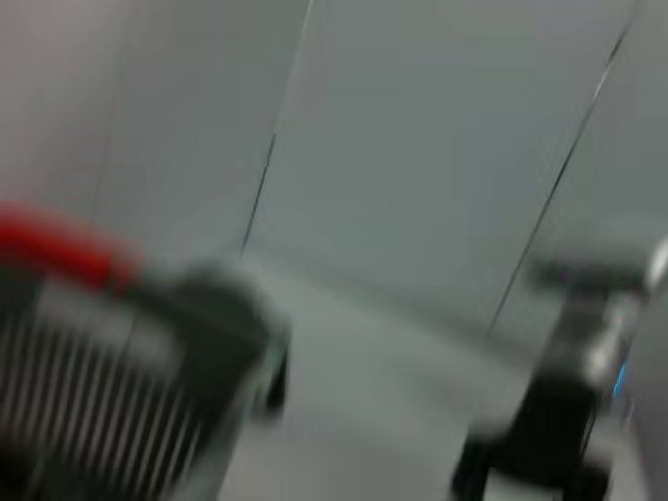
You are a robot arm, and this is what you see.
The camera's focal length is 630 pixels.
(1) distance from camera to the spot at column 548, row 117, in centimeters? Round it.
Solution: 81 centimeters
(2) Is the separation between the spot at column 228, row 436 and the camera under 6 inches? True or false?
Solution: false
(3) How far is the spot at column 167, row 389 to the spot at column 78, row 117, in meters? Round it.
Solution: 0.25 meters
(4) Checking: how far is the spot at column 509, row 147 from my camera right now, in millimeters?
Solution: 838 millimeters
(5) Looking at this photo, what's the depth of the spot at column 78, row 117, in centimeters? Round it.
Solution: 52 centimeters
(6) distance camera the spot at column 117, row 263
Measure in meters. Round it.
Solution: 0.40 meters
